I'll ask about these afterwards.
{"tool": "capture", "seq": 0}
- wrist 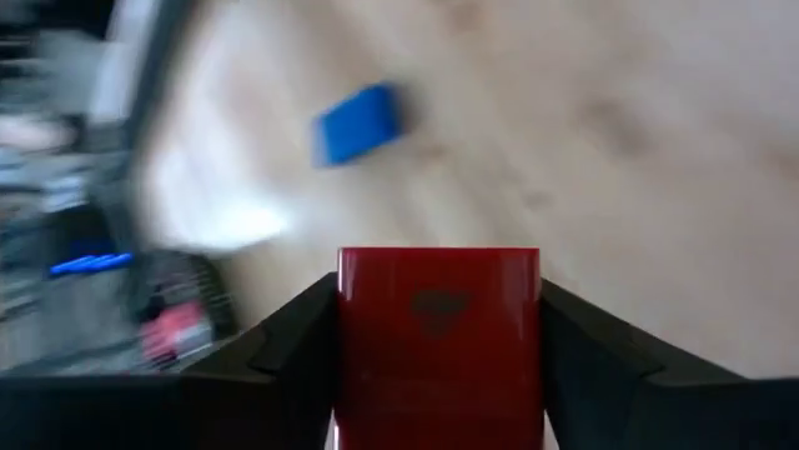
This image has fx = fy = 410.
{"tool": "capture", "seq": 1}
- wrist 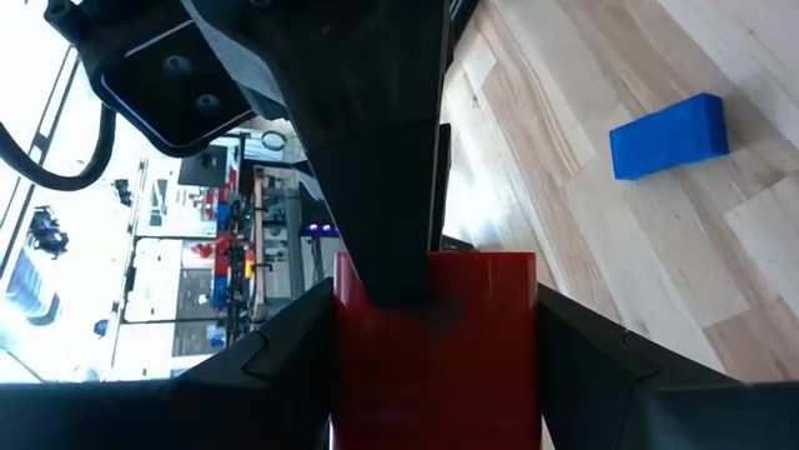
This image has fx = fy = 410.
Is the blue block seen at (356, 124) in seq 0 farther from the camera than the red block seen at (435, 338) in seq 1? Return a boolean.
true

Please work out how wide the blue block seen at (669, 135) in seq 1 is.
33 millimetres

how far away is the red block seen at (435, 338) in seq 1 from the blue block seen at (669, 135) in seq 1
224 millimetres

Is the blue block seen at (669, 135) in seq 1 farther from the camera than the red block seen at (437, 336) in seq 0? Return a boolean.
true

